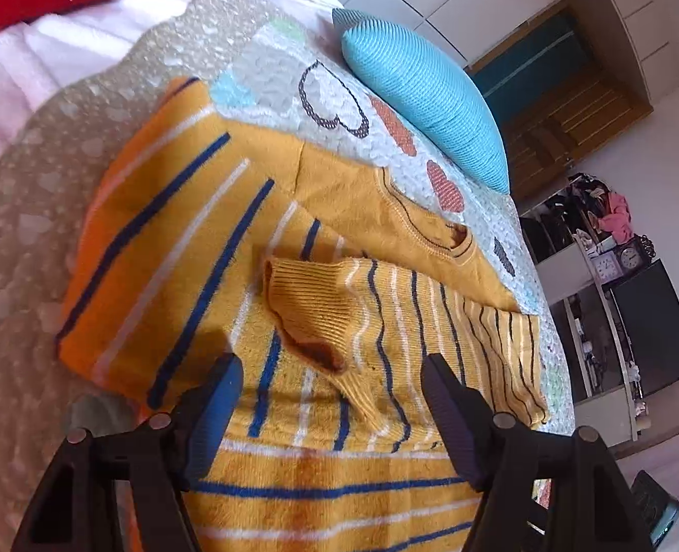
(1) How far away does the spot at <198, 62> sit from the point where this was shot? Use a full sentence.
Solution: The camera is separated from the spot at <198, 62> by 21.0cm.
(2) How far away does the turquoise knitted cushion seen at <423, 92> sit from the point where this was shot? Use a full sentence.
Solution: The camera is separated from the turquoise knitted cushion seen at <423, 92> by 40.6cm.
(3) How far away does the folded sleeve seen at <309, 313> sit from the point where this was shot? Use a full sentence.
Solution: The camera is separated from the folded sleeve seen at <309, 313> by 14.3cm.
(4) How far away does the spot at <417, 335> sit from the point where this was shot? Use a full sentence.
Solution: The camera is separated from the spot at <417, 335> by 20.2cm.
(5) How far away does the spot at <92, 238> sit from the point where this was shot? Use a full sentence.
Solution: The camera is separated from the spot at <92, 238> by 9.1cm.
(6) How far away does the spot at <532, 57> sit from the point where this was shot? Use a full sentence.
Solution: The camera is separated from the spot at <532, 57> by 202.6cm.
